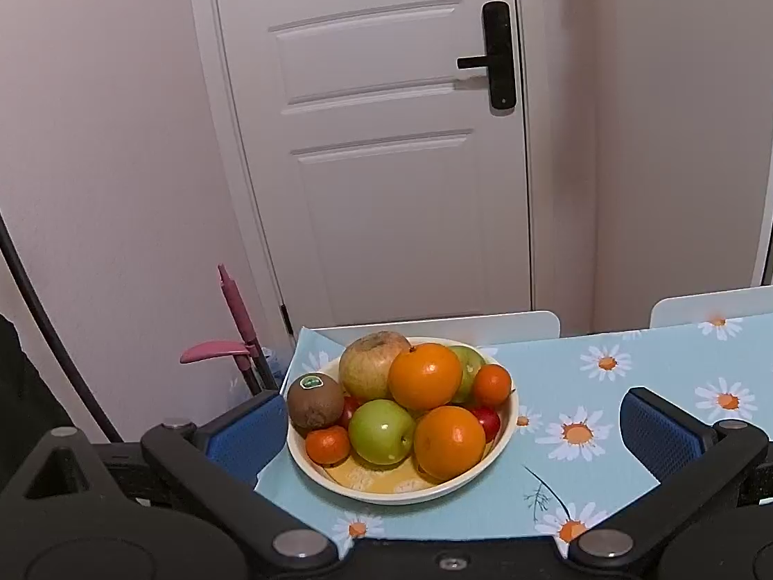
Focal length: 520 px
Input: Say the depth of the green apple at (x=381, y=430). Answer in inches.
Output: It's about 15.4 in away.
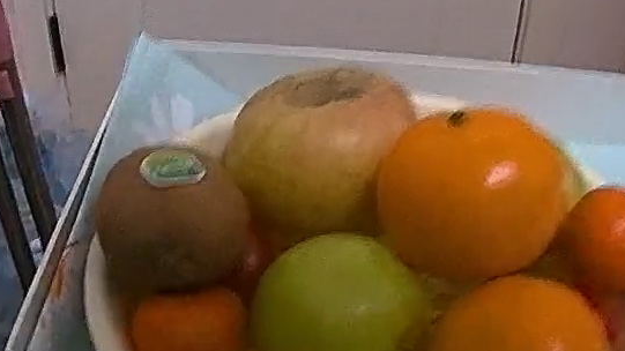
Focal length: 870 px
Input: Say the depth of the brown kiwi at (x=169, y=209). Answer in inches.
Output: It's about 10.5 in away.
